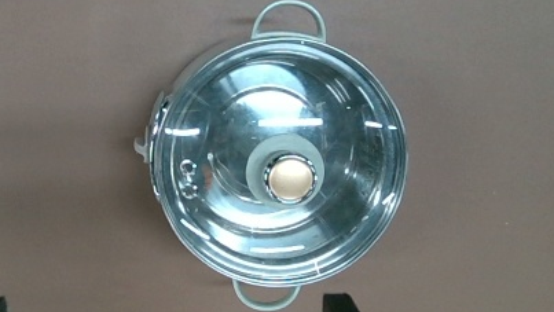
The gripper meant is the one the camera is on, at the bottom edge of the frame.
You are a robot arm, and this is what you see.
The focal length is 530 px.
Question: Still short of the lidded steel pot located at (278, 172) after the jaws advance 27 in straight ahead?
Answer: no

Question: My fingers vs the lidded steel pot: how far apart, left to right?
Answer: right: 3.1 in

